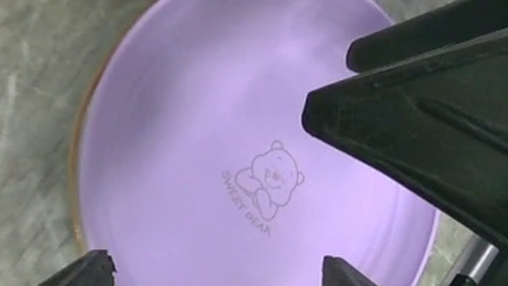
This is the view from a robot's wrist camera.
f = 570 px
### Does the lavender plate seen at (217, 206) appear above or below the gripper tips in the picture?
In the picture, the lavender plate seen at (217, 206) is above the gripper tips.

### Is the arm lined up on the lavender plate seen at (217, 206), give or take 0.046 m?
No.

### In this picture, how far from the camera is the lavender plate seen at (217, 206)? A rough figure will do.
Seen from the camera, the lavender plate seen at (217, 206) lies at a depth of 0.28 m.

